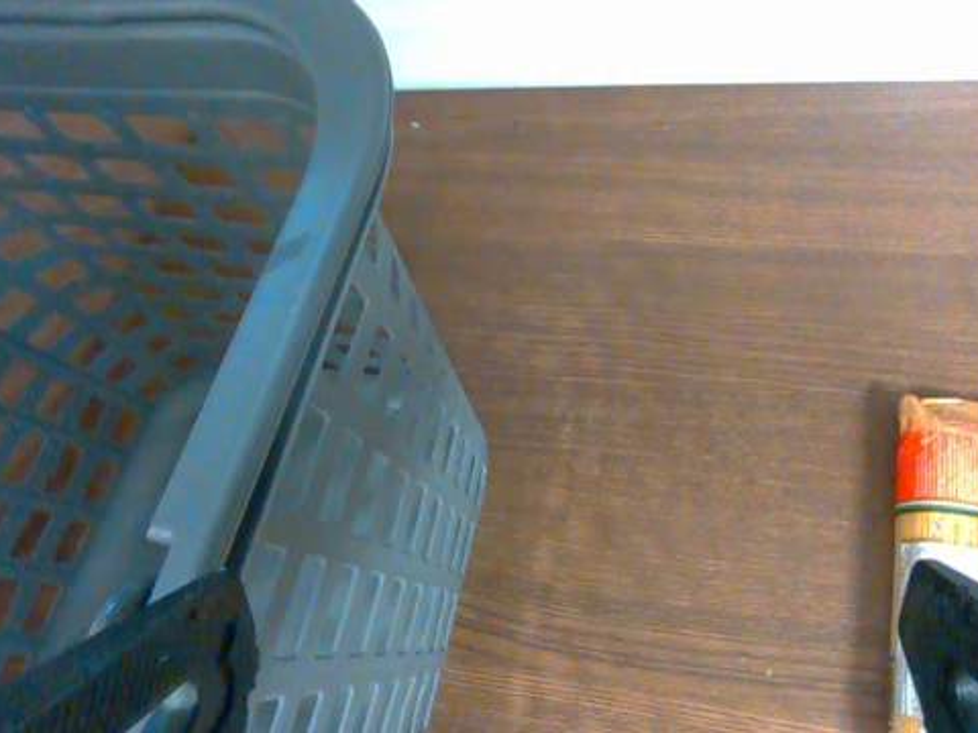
[request] How much more must the gripper move forward for its fingers to be level with the grey basket seen at <145, 353>, in centimetres? Round it. Number only.
[reply] 31
[request] hmm, the grey basket seen at <145, 353>... left of my hand or right?
[reply] left
